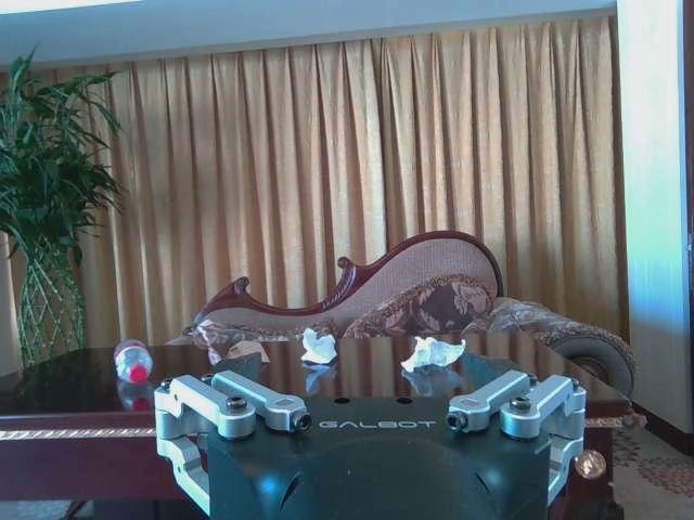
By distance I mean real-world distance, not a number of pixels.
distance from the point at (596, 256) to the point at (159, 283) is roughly 2.907 m
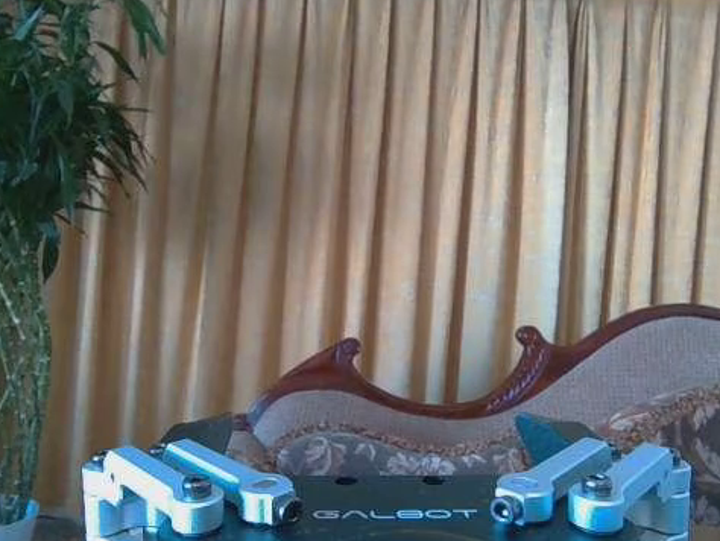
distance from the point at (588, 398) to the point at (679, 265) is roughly 1.009 m
